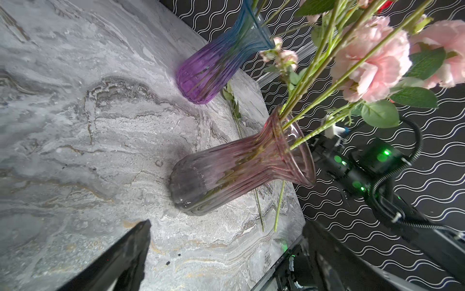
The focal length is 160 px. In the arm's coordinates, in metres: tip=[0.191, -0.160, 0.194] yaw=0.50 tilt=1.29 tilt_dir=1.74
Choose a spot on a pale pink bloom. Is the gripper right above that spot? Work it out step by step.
Pale pink bloom: at (376, 76)
Where the gripper would land: (112, 252)
Offset right in the image: about 0.091 m
Offset up in the image: about 0.128 m
Image right, in the arm's axes = (cos(yaw), sin(yaw)) = (cos(0.50), sin(0.50)) = (0.878, 0.479)
Image up, in the arm's axes = (-sin(yaw), cos(yaw)) = (-0.479, 0.878)
Move = offset right * image right + offset up * image up = 0.091 * (0.878, 0.479) + 0.128 * (-0.479, 0.878) = (0.019, 0.156) m
Target = tip + move = (0.191, -0.160) + (0.019, 0.156) = (0.210, -0.004) m
Length of the move = sqrt(0.019^2 + 0.156^2) = 0.157 m
Lined up (within 0.02 m)? 0.157 >= 0.02, so no
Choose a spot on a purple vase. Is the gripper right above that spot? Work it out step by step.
Purple vase: at (217, 174)
Where the gripper would land: (112, 252)
Offset right in the image: about 0.064 m
Offset up in the image: about 0.084 m
Image right, in the arm's axes = (cos(yaw), sin(yaw)) = (cos(0.50), sin(0.50)) = (0.878, 0.479)
Image up, in the arm's axes = (-sin(yaw), cos(yaw)) = (-0.479, 0.878)
Move = offset right * image right + offset up * image up = 0.064 * (0.878, 0.479) + 0.084 * (-0.479, 0.878) = (0.016, 0.104) m
Target = tip + move = (0.191, -0.160) + (0.016, 0.104) = (0.207, -0.056) m
Length of the move = sqrt(0.016^2 + 0.104^2) = 0.105 m
Lined up (within 0.02 m)? 0.105 >= 0.02, so no
